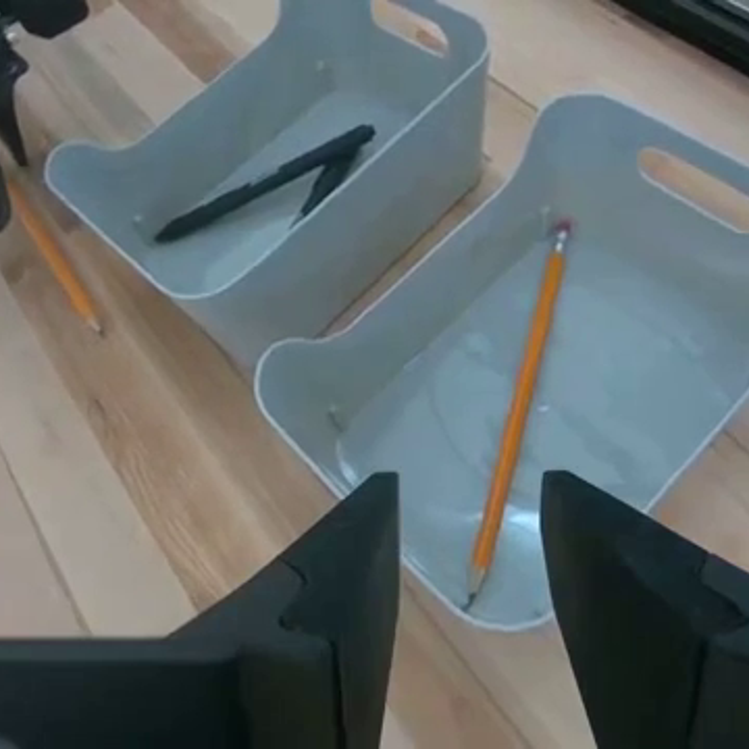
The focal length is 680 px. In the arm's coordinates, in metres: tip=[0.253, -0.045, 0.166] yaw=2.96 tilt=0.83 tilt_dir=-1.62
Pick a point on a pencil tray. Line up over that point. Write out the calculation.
Pencil tray: pixel (698, 292)
Going straight down, the gripper lands at: (500, 627)
Offset right in the picture ≈ 0.101 m
Offset up in the picture ≈ 0.145 m
Picture right, in the arm's axes = (cos(yaw), sin(yaw)) = (cos(2.96), sin(2.96)) = (-0.984, 0.181)
Picture up, in the arm's axes = (-sin(yaw), cos(yaw)) = (-0.181, -0.984)
Move = offset right × picture right + offset up × picture up = 0.101 × (-0.984, 0.181) + 0.145 × (-0.181, -0.984) = (-0.126, -0.124) m
Goal = tip + move = (0.253, -0.045) + (-0.126, -0.124) = (0.127, -0.169) m
Distance to move = √((-0.126)² + (-0.124)²) = 0.177 m
Lined up already (within 0.02 m)? 0.177 ≥ 0.02, so no
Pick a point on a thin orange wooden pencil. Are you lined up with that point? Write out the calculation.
Thin orange wooden pencil: pixel (26, 211)
Going straight down, the gripper lands at: (500, 627)
Offset right in the picture ≈ -0.281 m
Offset up in the picture ≈ 0.252 m
Picture right, in the arm's axes = (cos(yaw), sin(yaw)) = (cos(2.96), sin(2.96)) = (-0.984, 0.181)
Picture up, in the arm's axes = (-sin(yaw), cos(yaw)) = (-0.181, -0.984)
Move = offset right × picture right + offset up × picture up = -0.281 × (-0.984, 0.181) + 0.252 × (-0.181, -0.984) = (0.231, -0.299) m
Goal = tip + move = (0.253, -0.045) + (0.231, -0.299) = (0.484, -0.344) m
Distance to move = √(0.231² + (-0.299)²) = 0.378 m
Lined up (within 0.02 m)? 0.378 ≥ 0.02, so no
